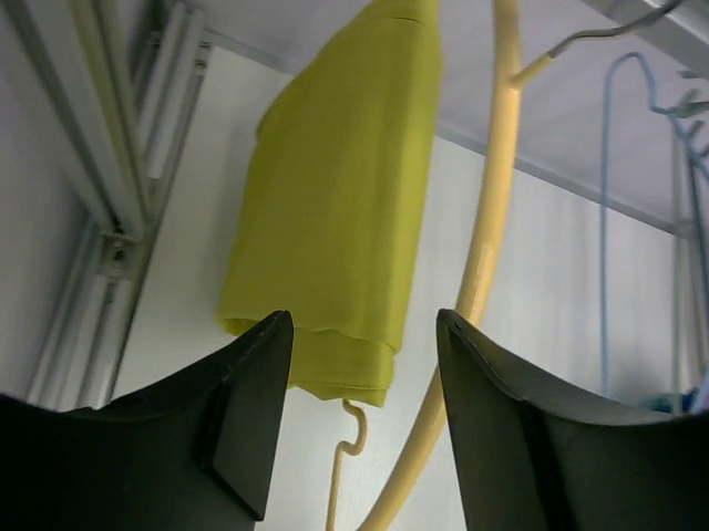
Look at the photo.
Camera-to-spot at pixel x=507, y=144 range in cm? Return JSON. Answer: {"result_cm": 16.0}
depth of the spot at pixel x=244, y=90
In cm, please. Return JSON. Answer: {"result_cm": 58.8}
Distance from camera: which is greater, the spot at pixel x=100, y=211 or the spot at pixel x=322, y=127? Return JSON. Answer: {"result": "spot at pixel x=100, y=211"}
